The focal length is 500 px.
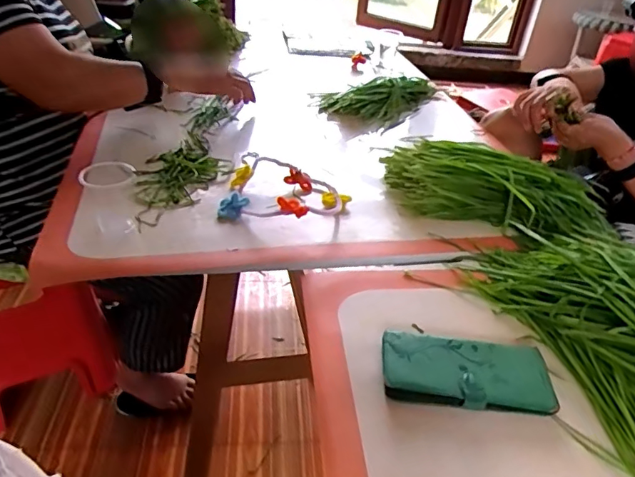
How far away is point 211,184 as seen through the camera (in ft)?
2.474

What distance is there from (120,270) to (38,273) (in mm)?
92

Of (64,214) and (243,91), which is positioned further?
(243,91)

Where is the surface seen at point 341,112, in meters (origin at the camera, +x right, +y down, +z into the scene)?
(0.048, -0.253, 1.004)

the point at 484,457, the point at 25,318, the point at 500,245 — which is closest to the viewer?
the point at 484,457

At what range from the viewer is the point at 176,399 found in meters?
1.223

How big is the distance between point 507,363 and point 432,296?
0.124 m

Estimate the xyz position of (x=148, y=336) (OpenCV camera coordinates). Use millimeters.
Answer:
(-362, 209, 1069)

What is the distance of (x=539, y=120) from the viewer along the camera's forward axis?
0.870 metres

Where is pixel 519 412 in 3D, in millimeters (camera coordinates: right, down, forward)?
(188, 161, 465)

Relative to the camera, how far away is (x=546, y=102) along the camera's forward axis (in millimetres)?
846

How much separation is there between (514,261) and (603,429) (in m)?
0.223

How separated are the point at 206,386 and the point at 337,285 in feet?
1.137

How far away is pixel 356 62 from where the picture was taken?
131.3cm

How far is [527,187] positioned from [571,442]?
402 mm

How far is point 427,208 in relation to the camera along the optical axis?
2.404 feet

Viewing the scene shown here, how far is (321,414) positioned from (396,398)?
71 mm

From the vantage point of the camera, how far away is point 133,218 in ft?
2.190

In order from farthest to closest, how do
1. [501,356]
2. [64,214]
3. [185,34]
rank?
[185,34] → [64,214] → [501,356]

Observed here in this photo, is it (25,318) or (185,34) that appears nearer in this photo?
(185,34)

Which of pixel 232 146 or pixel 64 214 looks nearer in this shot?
pixel 64 214

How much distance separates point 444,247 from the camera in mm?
686

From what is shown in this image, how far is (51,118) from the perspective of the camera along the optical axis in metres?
0.871
